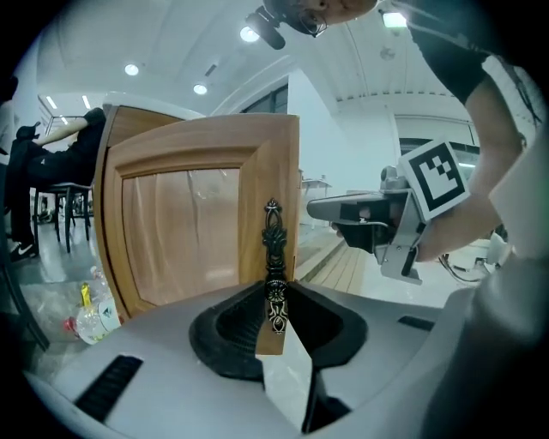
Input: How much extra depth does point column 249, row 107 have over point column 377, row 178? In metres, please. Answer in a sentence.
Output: My estimate is 2.67 m.
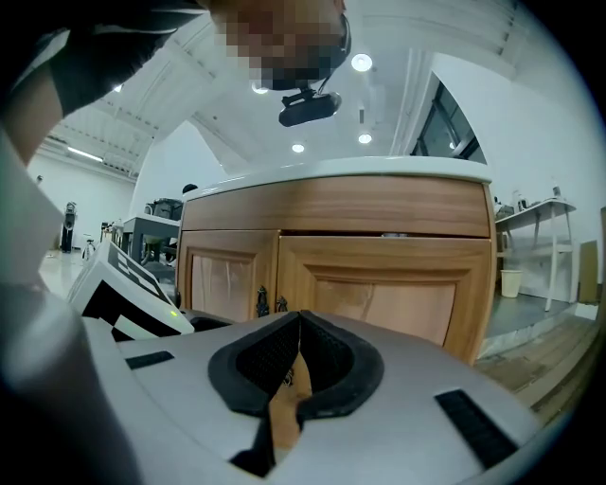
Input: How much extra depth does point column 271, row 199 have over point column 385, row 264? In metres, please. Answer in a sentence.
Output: My estimate is 0.06 m.
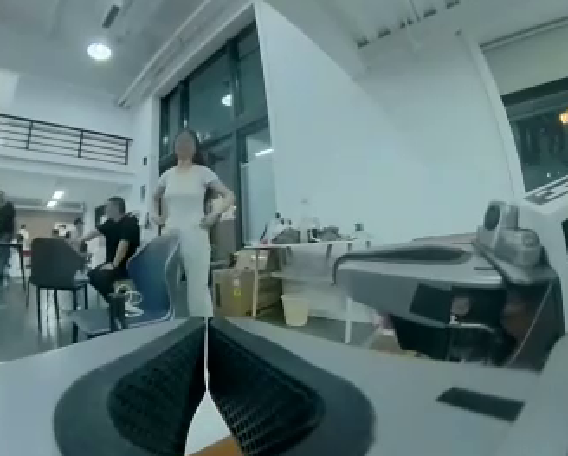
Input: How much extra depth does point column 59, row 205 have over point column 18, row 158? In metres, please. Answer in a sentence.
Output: My estimate is 1.33 m.
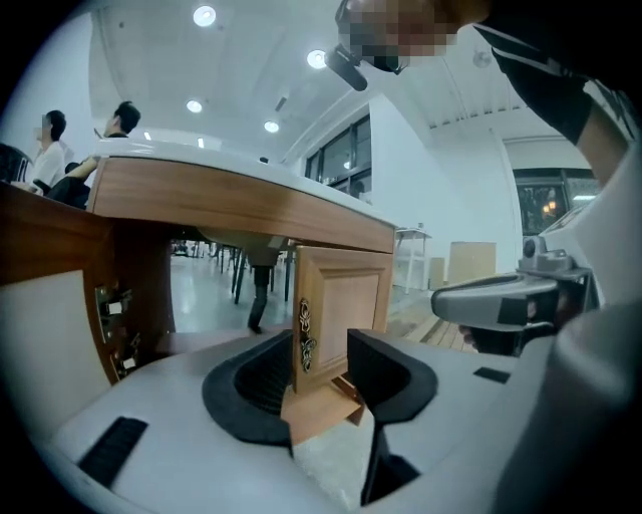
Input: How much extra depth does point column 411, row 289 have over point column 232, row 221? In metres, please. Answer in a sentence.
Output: My estimate is 1.77 m.
